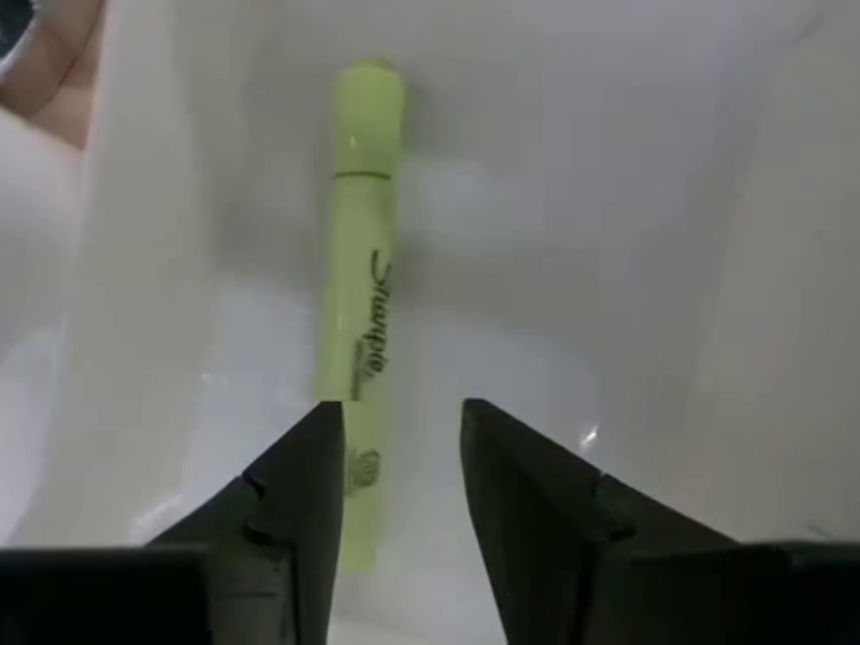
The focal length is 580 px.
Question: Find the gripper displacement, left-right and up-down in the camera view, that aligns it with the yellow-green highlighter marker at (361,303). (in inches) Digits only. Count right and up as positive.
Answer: -0.3, 0.5

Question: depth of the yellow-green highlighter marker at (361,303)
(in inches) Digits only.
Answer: 5.3

